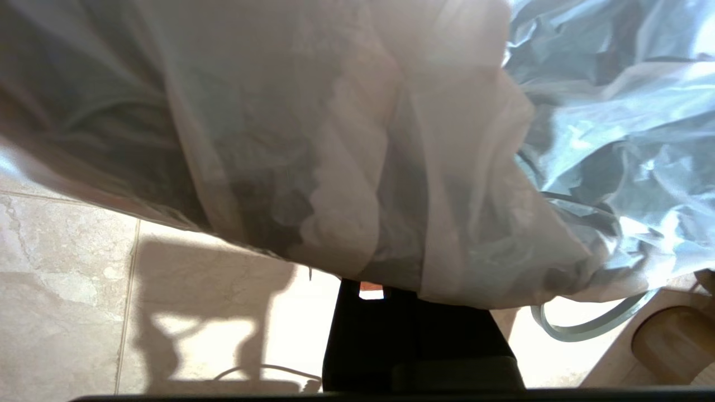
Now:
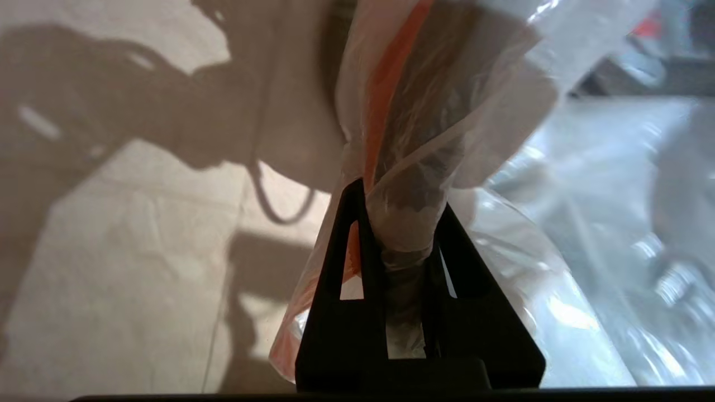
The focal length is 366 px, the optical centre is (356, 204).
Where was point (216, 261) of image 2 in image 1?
[113, 276]
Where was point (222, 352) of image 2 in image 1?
[132, 380]
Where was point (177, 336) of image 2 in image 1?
[69, 370]
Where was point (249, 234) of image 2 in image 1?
[156, 241]
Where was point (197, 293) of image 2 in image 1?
[91, 316]
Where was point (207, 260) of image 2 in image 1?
[101, 276]
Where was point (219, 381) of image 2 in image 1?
out of view
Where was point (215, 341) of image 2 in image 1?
[122, 369]
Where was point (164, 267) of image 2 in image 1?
[38, 289]
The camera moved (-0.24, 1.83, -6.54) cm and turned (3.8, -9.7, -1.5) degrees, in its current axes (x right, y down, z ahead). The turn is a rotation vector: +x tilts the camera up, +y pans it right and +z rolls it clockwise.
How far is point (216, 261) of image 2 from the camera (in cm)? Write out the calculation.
Same point in image 1: (113, 276)
Lens distortion: small
Corrected for the turn = (113, 276) rotated by (-3.8, 9.7, 1.5) degrees = (189, 289)
Disparity in y = 289 - 261 = 28 px
Pixels from centre = 289 - 204 = 85 px
Depth = (focal length * move down - pixels from centre * move ahead) / disparity = (366 * 1.83 - 85 * (-6.54)) / 28 = (669.78 - (-555.9)) / 28 = 1225.68 / 28 = 43.8 cm
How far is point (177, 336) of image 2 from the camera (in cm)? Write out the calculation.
Same point in image 1: (69, 370)
Lens distortion: small
Corrected for the turn = (69, 370) rotated by (-3.8, 9.7, 1.5) degrees = (147, 374)
Disparity in y = 374 - 336 = 38 px
Pixels from centre = 374 - 204 = 170 px
Depth = (focal length * move down - pixels from centre * move ahead) / disparity = (366 * 1.83 - 170 * (-6.54)) / 38 = (669.78 - (-1111.8)) / 38 = 1781.58 / 38 = 46.9 cm
